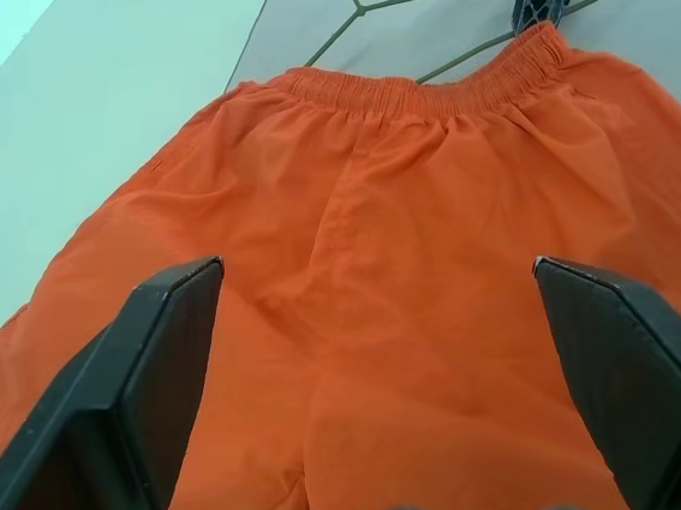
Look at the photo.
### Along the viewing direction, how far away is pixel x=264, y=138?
The camera is 0.334m from pixel x=264, y=138.

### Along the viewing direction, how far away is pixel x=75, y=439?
The camera is 0.058m from pixel x=75, y=439.

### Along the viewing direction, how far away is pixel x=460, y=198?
The camera is 0.261m from pixel x=460, y=198.

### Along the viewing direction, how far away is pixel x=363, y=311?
The camera is 0.248m from pixel x=363, y=311.

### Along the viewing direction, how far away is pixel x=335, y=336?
The camera is 0.246m from pixel x=335, y=336.

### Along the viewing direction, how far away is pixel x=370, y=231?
The camera is 0.268m from pixel x=370, y=231.

